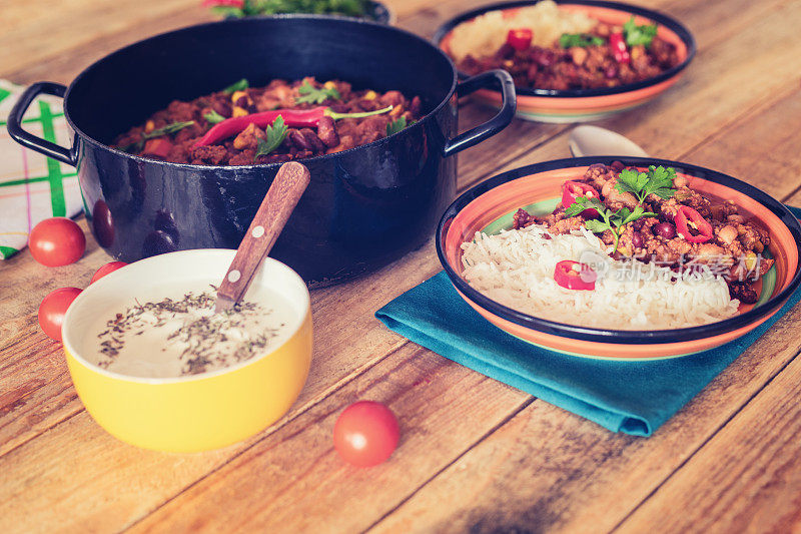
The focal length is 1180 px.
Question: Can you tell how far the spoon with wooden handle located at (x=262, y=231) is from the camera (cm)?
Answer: 66.2 cm

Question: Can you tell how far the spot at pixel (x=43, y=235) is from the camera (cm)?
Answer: 80.0 cm

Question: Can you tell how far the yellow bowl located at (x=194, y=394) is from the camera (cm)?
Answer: 59.6 cm

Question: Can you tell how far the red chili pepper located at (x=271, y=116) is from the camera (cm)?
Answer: 79.6 cm

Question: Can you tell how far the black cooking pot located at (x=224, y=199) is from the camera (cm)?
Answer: 68.8 cm

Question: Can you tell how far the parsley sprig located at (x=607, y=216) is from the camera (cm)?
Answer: 70.8 cm

